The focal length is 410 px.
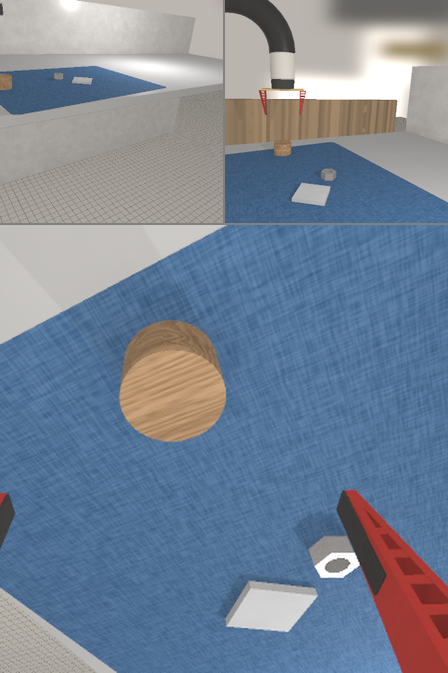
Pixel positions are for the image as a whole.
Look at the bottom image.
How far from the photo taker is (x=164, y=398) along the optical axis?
198 mm

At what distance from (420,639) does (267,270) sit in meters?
0.170

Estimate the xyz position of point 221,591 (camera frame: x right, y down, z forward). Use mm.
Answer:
(-4, 130, 375)

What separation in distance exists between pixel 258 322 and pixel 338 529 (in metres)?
0.192

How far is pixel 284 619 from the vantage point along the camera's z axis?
1.323 ft

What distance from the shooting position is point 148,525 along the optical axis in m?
0.307

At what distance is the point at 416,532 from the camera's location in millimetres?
353

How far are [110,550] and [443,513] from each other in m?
0.265

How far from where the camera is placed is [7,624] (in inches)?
71.82

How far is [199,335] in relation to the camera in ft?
0.680

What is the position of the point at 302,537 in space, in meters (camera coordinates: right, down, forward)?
(0.062, 0.071, 0.339)

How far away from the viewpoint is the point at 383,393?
259 millimetres

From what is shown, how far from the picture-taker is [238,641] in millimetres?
438
